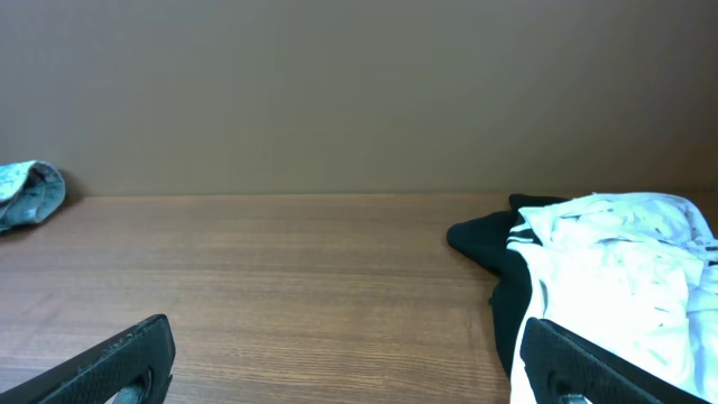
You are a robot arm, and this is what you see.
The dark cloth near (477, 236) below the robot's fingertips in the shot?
no
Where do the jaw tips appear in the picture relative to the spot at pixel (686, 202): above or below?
below
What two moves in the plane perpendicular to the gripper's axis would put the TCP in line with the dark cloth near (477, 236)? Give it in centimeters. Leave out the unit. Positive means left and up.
(-15.3, -16.2)
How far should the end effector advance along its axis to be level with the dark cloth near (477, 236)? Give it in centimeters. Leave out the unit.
33.2
